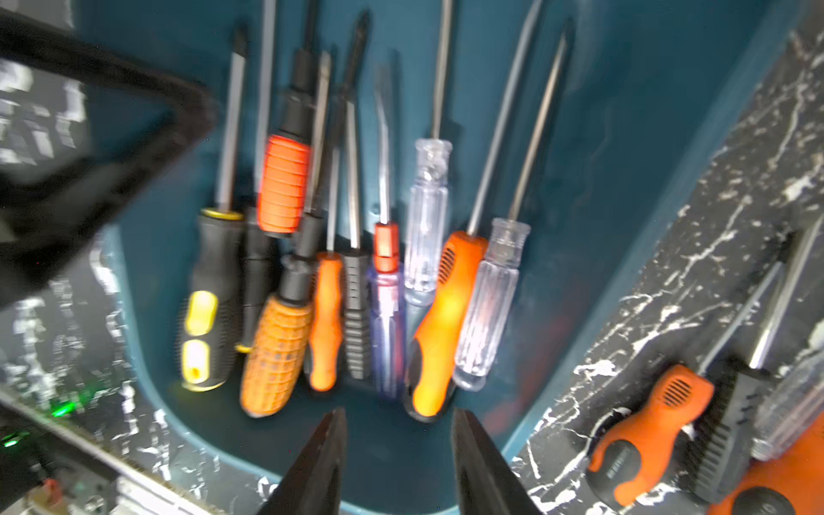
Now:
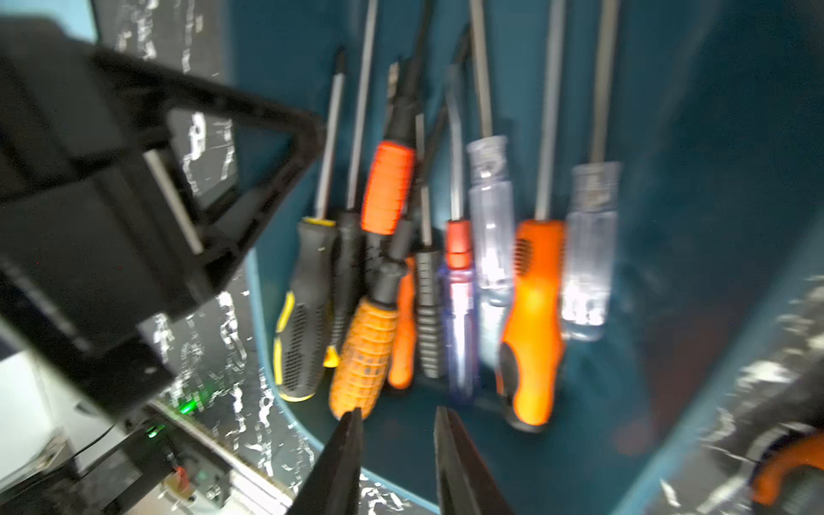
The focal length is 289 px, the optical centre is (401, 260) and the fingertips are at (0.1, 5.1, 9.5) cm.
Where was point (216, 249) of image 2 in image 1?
[37, 237]
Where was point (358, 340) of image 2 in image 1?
[267, 337]
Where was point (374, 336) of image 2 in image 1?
[281, 333]
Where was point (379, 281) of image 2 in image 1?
[287, 278]
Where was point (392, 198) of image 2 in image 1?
[287, 194]
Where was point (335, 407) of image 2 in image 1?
[247, 405]
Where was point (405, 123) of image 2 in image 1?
[298, 118]
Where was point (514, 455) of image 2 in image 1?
[407, 443]
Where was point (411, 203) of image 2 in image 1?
[320, 201]
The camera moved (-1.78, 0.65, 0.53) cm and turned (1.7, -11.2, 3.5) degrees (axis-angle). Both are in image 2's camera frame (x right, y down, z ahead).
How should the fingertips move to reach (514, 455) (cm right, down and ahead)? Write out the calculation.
In image 1: (407, 443)
Lens distortion: small
With the camera's turn undone = (407, 443) rotated by (-1.7, 11.2, -3.5) degrees = (477, 458)
Shift in x = 477 - 514 = -37 px
Pixels from centre = 477 - 401 = 76 px
Depth = (focal length * move right - pixels from centre * move ahead) / shift = (289 * (-1.78) - 76 * 0.53) / (-37) = (-514.42 - 40.28) / (-37) = -554.7 / (-37) = 15.0 cm
Right of the camera ~ 5.9 cm
Down from the camera ~ 9.5 cm
Offset = (right, down, depth) - fingertips = (5.9, 9.5, 15.0) - (0.1, 5.1, 9.5) = (5.8, 4.4, 5.5) cm
Between the fingers? no
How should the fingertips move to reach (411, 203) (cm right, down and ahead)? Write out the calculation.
In image 1: (320, 201)
Lens distortion: small
With the camera's turn undone = (320, 201) rotated by (-1.7, 11.2, -3.5) degrees = (376, 215)
Shift in x = 376 - 411 = -35 px
Pixels from centre = 376 - 401 = -25 px
Depth = (focal length * move right - pixels from centre * move ahead) / shift = (289 * (-1.78) - (-25) * 0.53) / (-35) = (-514.42 - (-13.25)) / (-35) = -501.17 / (-35) = 14.3 cm
Right of the camera = (x - centre x) * depth / focal length = (411 - 401) * 14.3 / 289 = 0.5 cm
Down from the camera = (y - centre y) * depth / focal length = (203 - 260) * 14.3 / 289 = -2.8 cm
Offset = (right, down, depth) - fingertips = (0.5, -2.8, 14.3) - (0.1, 5.1, 9.5) = (0.4, -7.9, 4.8) cm
Between the fingers? no
